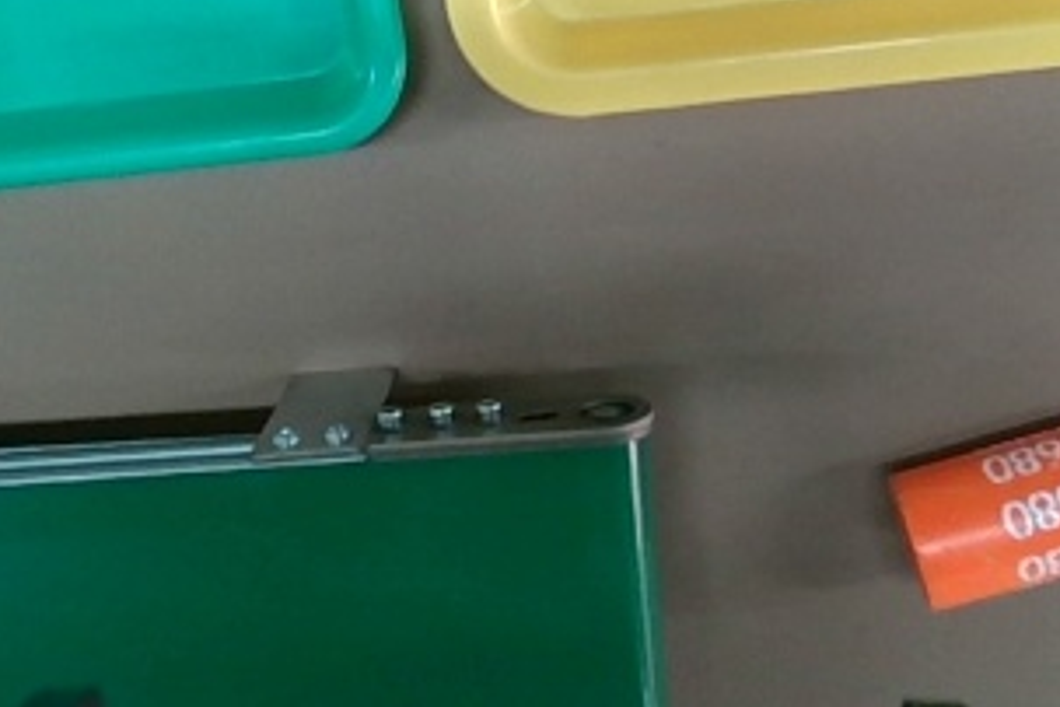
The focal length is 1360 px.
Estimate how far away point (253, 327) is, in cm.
44.7
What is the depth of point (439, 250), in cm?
43.9
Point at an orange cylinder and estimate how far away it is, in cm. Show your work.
Pixel: (1051, 505)
Edge pixels: (1014, 434), (1055, 579)
Size in the image = √((1055 − 1014)² + (579 − 434)²) = 151 px
Real size ≈ 4.6 cm
Distance from the camera = focal length × real size / size in the image = 1360 × 4.6 / 151 = 41.4 cm
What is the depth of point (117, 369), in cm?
45.1
